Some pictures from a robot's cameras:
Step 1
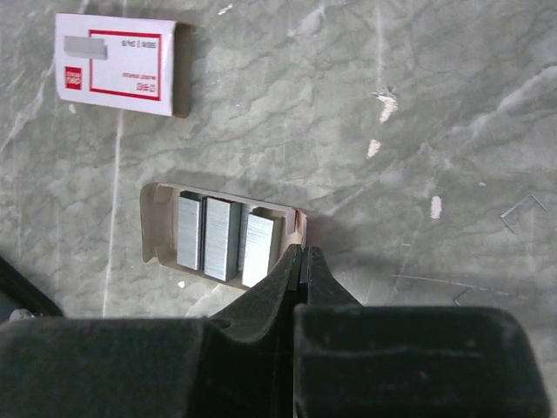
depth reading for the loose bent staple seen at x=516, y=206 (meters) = 0.12
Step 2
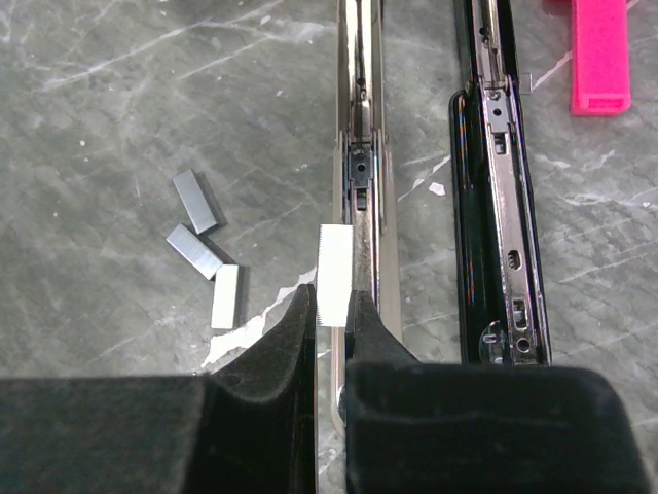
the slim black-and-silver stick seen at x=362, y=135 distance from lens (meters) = 0.22
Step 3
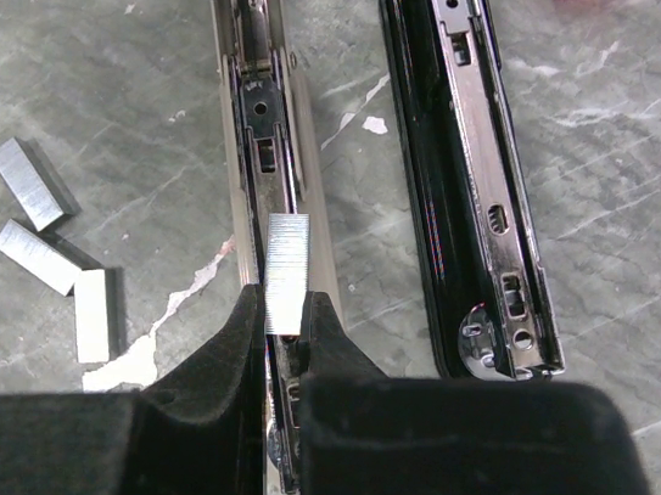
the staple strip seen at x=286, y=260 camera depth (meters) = 0.15
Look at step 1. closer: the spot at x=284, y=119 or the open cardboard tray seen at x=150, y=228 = spot at x=284, y=119
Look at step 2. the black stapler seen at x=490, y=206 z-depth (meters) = 0.20
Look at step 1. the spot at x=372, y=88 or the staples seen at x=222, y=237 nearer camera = spot at x=372, y=88
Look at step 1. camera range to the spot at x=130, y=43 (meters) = 0.17
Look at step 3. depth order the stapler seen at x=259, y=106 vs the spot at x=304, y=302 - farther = stapler seen at x=259, y=106
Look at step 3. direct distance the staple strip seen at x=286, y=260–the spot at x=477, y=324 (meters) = 0.07
